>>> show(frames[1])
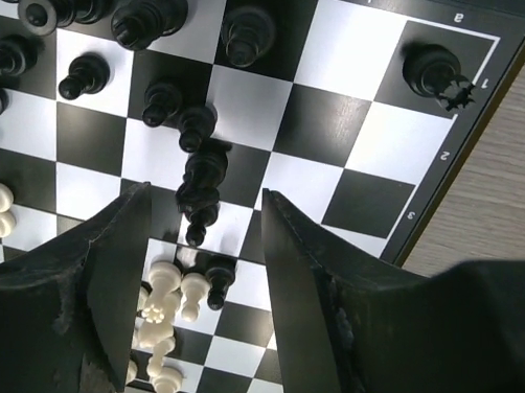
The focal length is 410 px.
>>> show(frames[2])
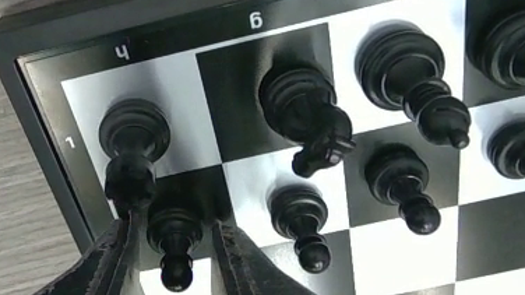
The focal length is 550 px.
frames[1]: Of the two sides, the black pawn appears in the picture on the left.
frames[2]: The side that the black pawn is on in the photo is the right.
